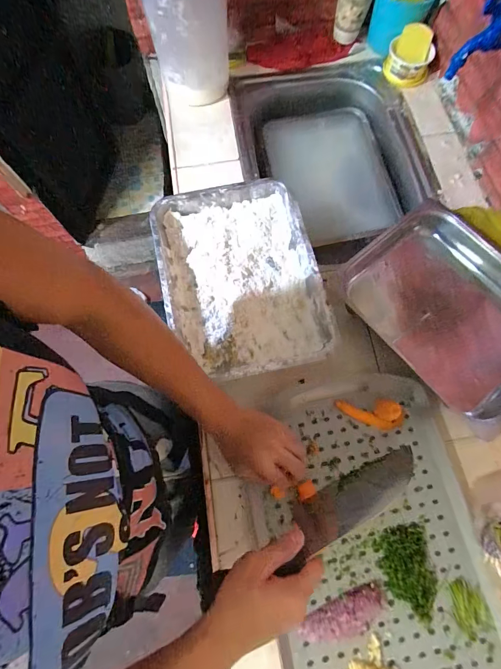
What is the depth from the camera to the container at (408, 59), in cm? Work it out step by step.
Edge pixels: (423, 23), (397, 87)
True span across the view ≈ 15.7 cm
Span in the image = √((423 − 397)² + (87 − 23)²) = 69 px
Focal length ≈ 330 px
Depth = focal length × true span / span in the image = 330 × 15.7 / 69 = 75.1 cm
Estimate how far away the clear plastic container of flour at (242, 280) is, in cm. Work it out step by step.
Edge pixels: (223, 186), (260, 373)
True span across the view ≈ 33.9 cm
Span in the image = √((260 − 223)² + (373 − 186)²) = 191 px
Depth = focal length × true span / span in the image = 330 × 33.9 / 191 = 58.6 cm
